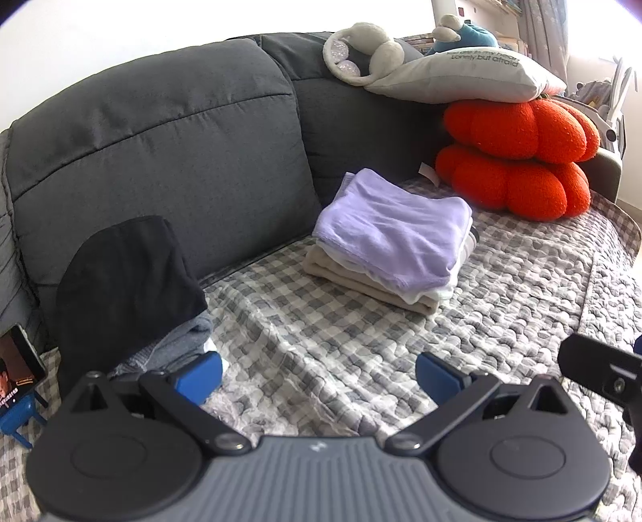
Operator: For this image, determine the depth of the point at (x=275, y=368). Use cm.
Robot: 29.0 cm
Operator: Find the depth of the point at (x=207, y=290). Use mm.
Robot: 427 mm
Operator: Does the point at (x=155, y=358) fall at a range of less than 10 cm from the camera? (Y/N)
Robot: N
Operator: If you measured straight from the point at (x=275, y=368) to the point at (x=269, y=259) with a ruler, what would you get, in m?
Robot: 0.223 m
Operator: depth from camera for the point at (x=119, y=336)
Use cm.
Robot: 20.4 cm
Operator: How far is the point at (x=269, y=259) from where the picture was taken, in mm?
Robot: 474 mm
